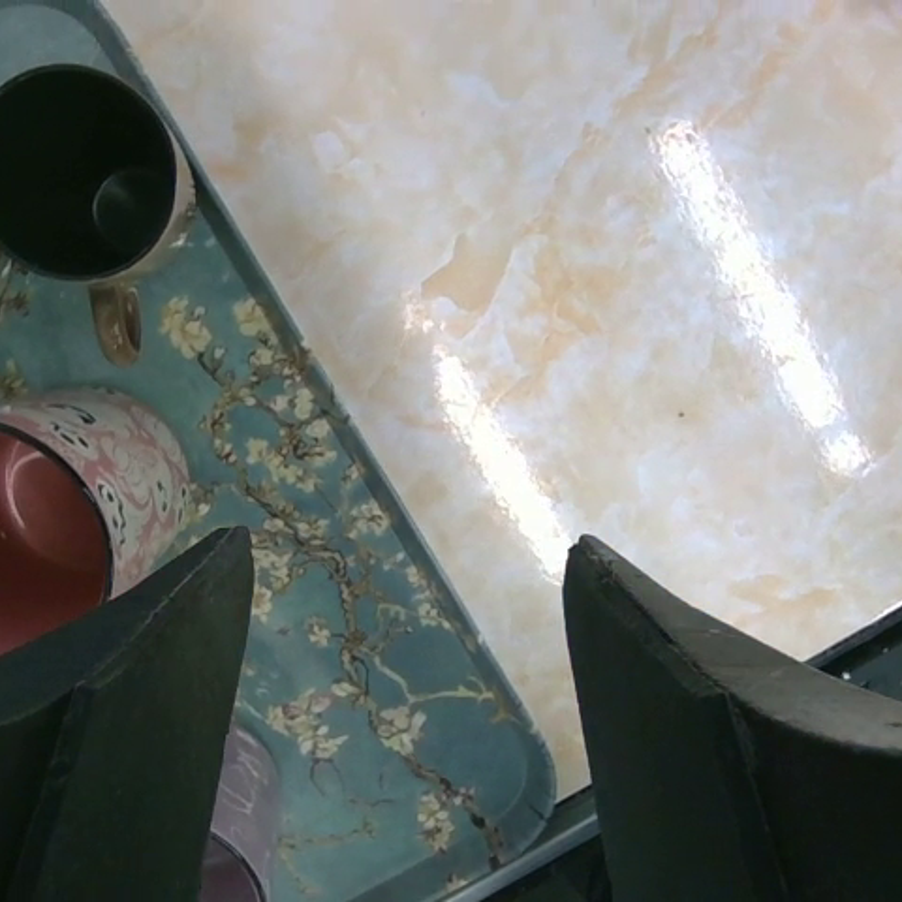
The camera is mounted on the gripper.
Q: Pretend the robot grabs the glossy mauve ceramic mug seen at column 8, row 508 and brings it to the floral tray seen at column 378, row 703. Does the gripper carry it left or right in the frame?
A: Right.
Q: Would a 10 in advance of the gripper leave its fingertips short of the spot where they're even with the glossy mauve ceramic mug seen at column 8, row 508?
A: No.
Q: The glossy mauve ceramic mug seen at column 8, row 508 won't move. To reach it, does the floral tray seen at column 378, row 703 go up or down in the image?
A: Up.
